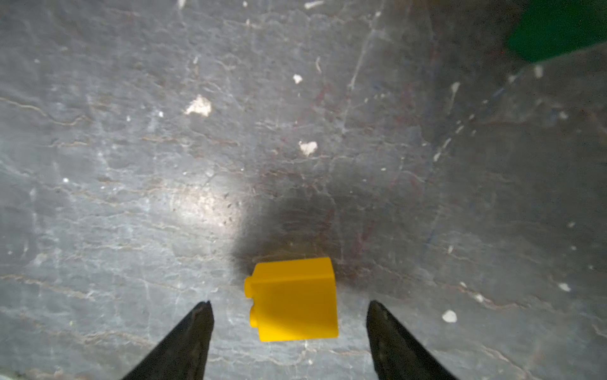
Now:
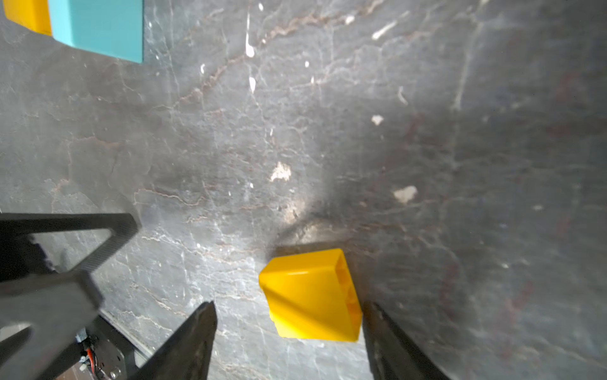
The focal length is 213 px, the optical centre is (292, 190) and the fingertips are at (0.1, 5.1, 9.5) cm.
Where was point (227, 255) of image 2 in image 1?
[111, 194]
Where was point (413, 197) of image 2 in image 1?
[313, 151]
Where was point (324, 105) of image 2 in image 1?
[255, 50]
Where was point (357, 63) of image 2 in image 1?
[289, 23]
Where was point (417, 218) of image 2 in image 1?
[314, 169]
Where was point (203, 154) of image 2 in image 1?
[95, 61]
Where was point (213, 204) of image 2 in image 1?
[100, 128]
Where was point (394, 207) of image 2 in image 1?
[298, 158]
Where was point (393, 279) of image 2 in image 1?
[288, 221]
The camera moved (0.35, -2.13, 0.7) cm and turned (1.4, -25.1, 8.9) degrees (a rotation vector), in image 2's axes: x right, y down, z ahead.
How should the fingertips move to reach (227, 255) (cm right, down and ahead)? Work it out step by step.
Same point in image 1: (111, 194)
Lens distortion: small, but non-square pixels can throw off triangulation
Depth by eye ≈ 12.8 cm
Right of the camera ≈ -3.9 cm
Down from the camera ≈ 3.6 cm
From the fingertips = (right, down, depth) - fingertips = (-3.9, 3.6, 12.8) - (0.1, 5.1, 9.5) = (-4.0, -1.5, 3.3) cm
Between the fingers? no
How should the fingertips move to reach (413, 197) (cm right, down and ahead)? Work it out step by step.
Same point in image 1: (313, 151)
Lens distortion: small
With the camera's turn undone = (313, 151) rotated by (-1.4, 25.1, -8.9) degrees = (410, 140)
Shift in y = 140 - 197 = -57 px
Pixels from centre = 140 - 190 = -50 px
Depth = (focal length · move down - pixels from centre · move ahead) / shift = (213 · (-2.13) - (-50) · 0.7) / (-57) = (-453.69 - (-35)) / (-57) = -418.69 / (-57) = 7.3 cm
Right of the camera = (x - centre x) · depth / focal length = (413 - 292) · 7.3 / 213 = 4.1 cm
Down from the camera = (y - centre y) · depth / focal length = (197 - 190) · 7.3 / 213 = 0.2 cm
From the fingertips = (right, down, depth) - fingertips = (4.1, 0.2, 7.3) - (0.1, 5.1, 9.5) = (4.0, -4.9, -2.2) cm
Between the fingers? no
